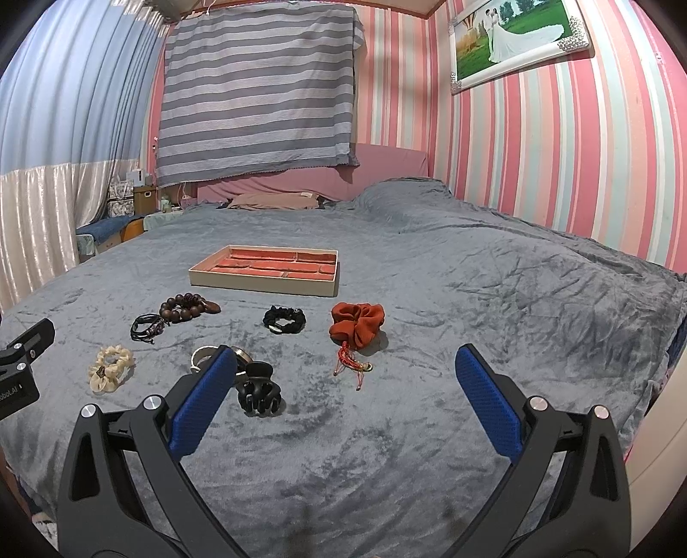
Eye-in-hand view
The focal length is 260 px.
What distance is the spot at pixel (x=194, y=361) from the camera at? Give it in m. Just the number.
0.3
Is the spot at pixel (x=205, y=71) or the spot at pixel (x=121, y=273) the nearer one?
spot at pixel (x=121, y=273)
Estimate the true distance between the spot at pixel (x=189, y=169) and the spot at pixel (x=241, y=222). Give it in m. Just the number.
1.2
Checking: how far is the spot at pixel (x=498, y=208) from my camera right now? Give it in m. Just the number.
1.3
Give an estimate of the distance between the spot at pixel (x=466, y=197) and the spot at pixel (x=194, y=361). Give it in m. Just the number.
1.8
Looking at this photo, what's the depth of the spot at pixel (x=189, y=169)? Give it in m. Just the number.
1.8
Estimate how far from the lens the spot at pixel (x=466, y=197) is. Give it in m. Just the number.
1.7
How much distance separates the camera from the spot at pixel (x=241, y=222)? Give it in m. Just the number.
1.3
